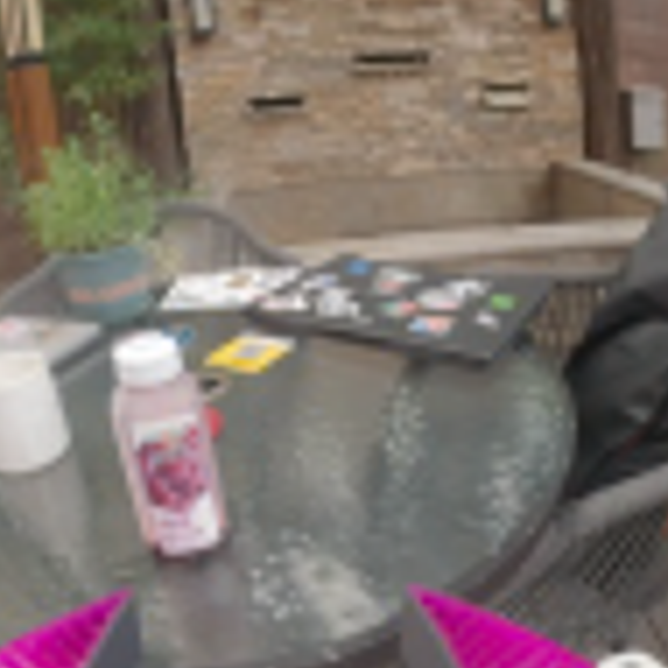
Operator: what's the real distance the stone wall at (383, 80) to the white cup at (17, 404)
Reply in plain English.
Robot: 10.9 ft or so.
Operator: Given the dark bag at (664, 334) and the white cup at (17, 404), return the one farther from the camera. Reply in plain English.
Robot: The dark bag, by depth.
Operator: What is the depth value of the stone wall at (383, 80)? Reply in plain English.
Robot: Approximately 11.1 ft.
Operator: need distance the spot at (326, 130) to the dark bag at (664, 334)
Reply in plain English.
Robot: That's roughly 10.0 ft.
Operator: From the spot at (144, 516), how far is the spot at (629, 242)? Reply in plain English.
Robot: It comes to 7.2 ft.
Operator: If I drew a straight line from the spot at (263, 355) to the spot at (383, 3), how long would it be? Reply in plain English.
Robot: That's roughly 10.5 ft.
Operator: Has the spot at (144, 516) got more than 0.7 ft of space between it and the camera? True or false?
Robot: true
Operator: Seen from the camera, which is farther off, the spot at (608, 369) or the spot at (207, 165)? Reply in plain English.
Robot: The spot at (207, 165) lies farther out.
